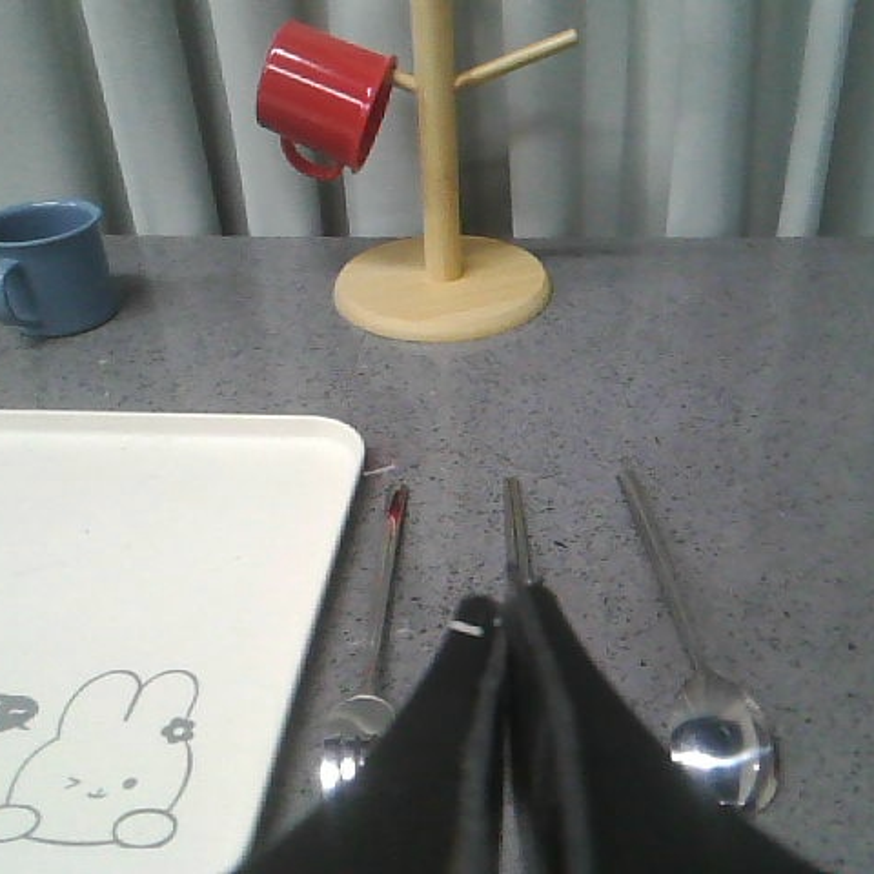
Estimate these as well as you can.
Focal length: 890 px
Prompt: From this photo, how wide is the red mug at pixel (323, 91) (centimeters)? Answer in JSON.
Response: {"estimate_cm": 7.4}

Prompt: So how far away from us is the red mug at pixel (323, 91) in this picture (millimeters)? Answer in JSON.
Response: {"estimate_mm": 525}

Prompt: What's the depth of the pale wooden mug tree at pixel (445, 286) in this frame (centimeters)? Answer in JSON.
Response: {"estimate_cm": 60.5}

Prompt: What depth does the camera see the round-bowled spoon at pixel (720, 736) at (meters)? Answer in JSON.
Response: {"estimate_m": 0.321}

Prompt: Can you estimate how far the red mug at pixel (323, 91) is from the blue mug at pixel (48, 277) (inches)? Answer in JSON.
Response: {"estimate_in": 8.0}

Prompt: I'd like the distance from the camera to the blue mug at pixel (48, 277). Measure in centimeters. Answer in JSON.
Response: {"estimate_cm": 55.1}

